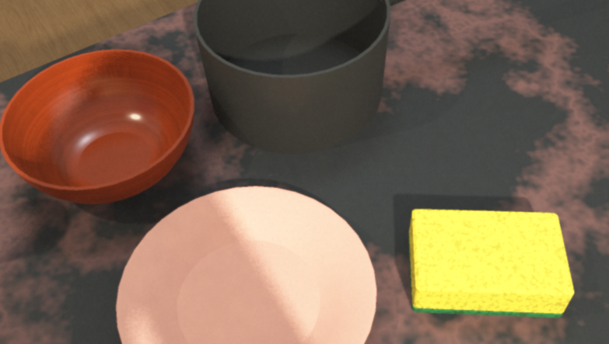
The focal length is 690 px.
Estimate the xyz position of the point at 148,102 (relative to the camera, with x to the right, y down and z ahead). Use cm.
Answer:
(-14.4, -6.5, 63.2)

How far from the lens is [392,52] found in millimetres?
695

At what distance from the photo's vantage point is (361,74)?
0.568 m

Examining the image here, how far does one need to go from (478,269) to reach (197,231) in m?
0.219

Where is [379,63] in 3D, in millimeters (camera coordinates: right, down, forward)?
(65, -93, 589)

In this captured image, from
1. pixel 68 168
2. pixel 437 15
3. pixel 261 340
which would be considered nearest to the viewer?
pixel 261 340

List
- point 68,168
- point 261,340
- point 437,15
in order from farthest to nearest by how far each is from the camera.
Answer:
point 437,15, point 68,168, point 261,340

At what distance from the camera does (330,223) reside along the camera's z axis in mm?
541

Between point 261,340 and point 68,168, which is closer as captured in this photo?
point 261,340

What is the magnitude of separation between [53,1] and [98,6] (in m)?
0.149

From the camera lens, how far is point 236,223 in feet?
1.822

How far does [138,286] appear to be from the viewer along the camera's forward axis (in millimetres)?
513

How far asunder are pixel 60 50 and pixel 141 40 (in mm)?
1323

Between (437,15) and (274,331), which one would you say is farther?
(437,15)

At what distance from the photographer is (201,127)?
63.8cm

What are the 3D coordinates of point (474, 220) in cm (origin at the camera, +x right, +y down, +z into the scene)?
(12.8, 3.6, 51.8)

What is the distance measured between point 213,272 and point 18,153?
7.73 inches

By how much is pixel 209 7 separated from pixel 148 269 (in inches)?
9.81

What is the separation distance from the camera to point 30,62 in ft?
6.215

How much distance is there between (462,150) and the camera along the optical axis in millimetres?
610

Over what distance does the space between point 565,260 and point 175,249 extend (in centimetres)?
29.3

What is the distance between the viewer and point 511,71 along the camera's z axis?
67.2 cm
